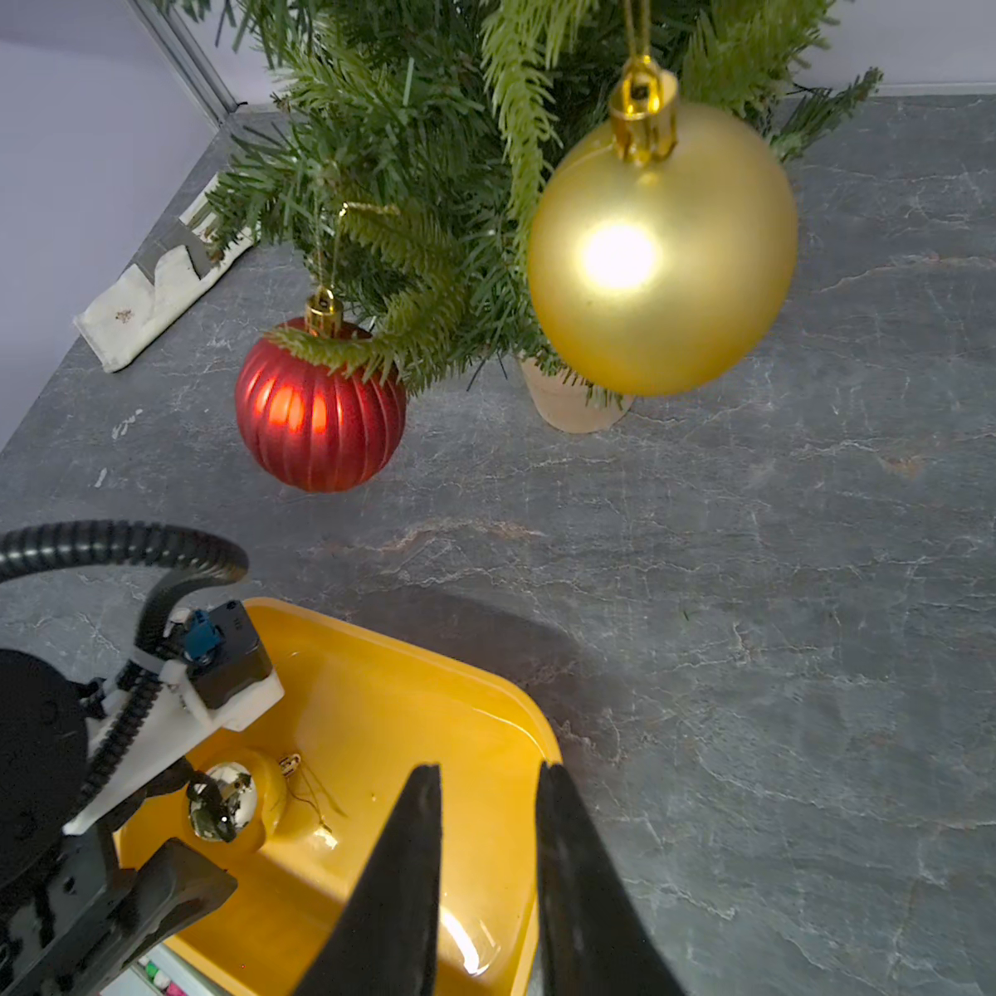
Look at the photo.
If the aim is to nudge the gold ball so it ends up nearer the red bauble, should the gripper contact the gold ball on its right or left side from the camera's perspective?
Right
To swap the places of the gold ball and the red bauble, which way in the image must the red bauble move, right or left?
Right
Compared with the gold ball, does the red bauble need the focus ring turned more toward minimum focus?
No
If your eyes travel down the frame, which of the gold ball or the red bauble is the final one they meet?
The red bauble
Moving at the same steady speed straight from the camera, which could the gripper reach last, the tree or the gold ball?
The tree
